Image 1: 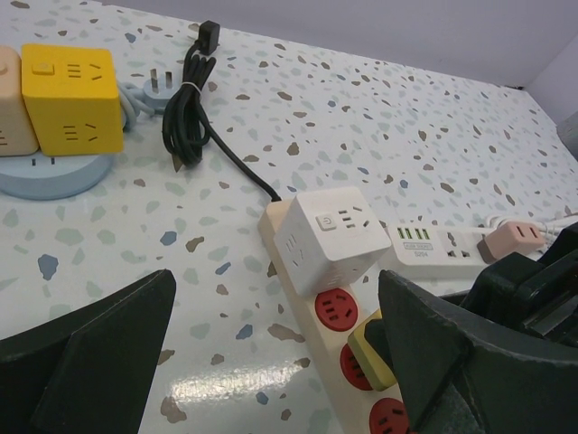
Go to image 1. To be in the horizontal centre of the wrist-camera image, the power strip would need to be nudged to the left.
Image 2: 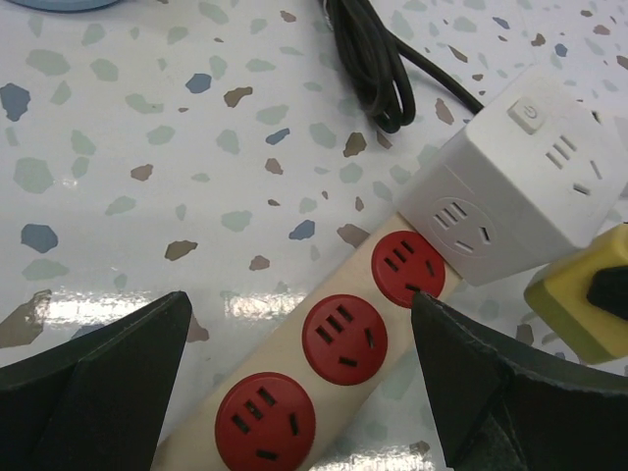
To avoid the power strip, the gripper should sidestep right.
